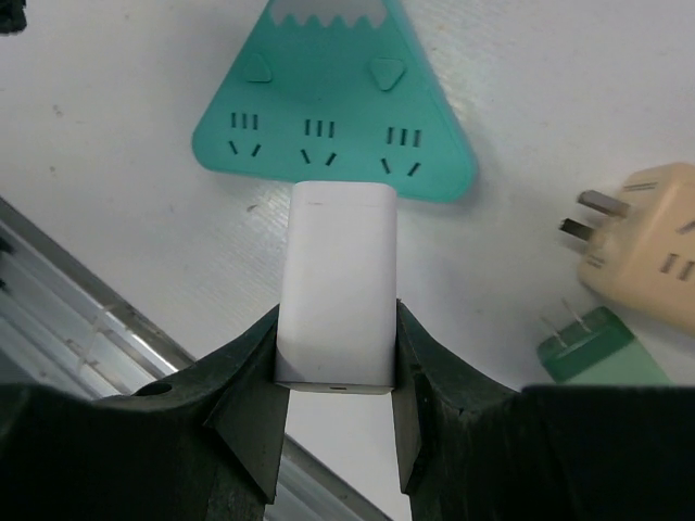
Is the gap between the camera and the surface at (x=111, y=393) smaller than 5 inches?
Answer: No
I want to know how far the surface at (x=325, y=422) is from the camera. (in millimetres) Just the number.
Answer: 264
